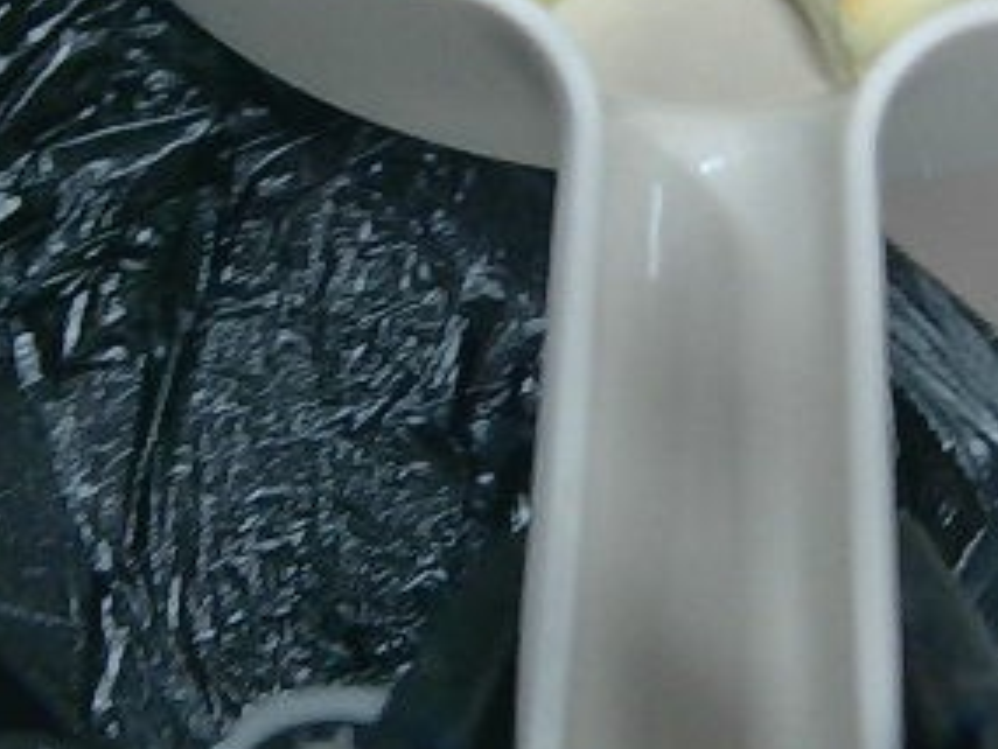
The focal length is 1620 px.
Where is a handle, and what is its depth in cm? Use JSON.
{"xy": [709, 642], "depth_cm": 14.1}
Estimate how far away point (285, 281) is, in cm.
38.2
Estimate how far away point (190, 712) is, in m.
0.351
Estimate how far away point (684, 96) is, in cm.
19.8
